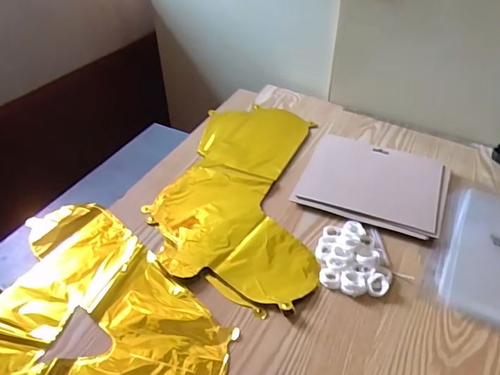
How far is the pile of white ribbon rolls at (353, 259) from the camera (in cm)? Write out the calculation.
Endpoints: (316, 258), (387, 258)
True span ≈ 9.0 cm
Span in the image = 387 − 316 = 71 px
Focal length ≈ 420 px
Distance from the camera = focal length × true span ÷ span in the image = 420 × 9.0 ÷ 71 = 53.2 cm
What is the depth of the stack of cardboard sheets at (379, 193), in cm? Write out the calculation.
Endpoints: (304, 169), (444, 209)
True span ≈ 22.1 cm
Span in the image = √((444 − 304)² + (209 − 169)²) = 146 px
Distance from the camera = focal length × true span ÷ span in the image = 420 × 22.1 ÷ 146 = 63.6 cm
